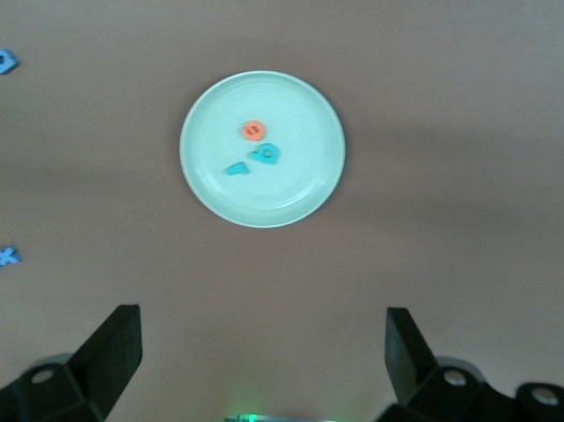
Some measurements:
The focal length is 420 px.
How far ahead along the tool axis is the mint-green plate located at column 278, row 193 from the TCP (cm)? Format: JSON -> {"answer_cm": 38.2}
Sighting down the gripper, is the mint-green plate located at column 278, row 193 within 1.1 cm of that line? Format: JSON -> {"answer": false}
